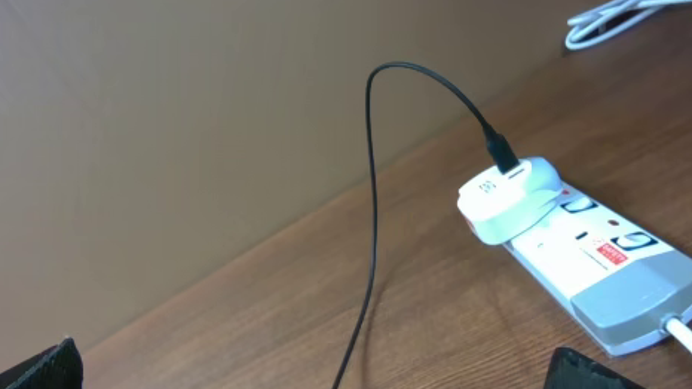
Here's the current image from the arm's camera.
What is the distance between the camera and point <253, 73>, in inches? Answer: 22.3in.
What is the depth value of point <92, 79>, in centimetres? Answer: 54.4cm.
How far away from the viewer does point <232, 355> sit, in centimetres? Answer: 46.7cm.
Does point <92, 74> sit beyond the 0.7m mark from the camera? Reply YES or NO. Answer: NO.
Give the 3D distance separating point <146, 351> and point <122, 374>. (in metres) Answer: 0.037m.
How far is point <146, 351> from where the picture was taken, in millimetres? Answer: 578mm.
